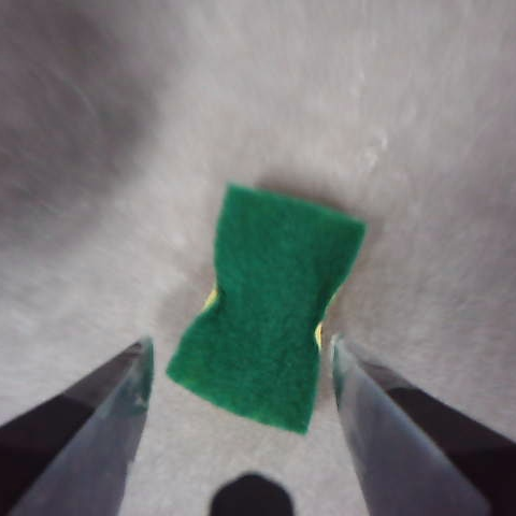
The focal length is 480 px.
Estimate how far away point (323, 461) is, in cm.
23.7
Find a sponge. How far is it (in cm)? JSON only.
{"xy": [286, 249], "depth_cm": 22.1}
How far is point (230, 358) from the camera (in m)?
0.221
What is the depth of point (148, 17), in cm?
29.0
